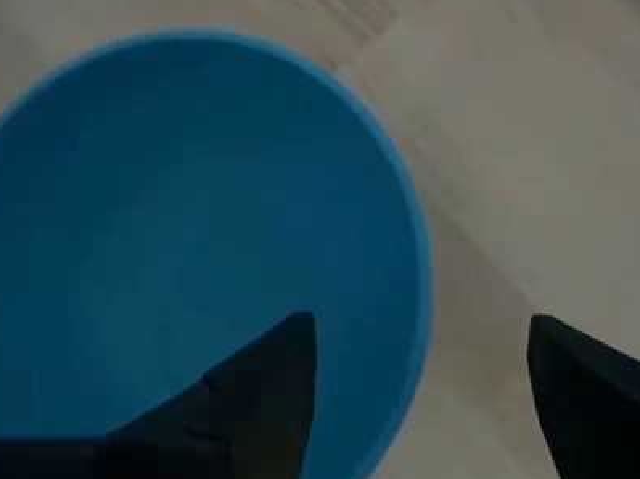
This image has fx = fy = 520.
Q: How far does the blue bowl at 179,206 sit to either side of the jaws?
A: left 8.0 centimetres
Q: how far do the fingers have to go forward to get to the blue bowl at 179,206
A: about 8.9 centimetres
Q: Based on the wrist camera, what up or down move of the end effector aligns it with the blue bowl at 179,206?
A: up 0.3 centimetres
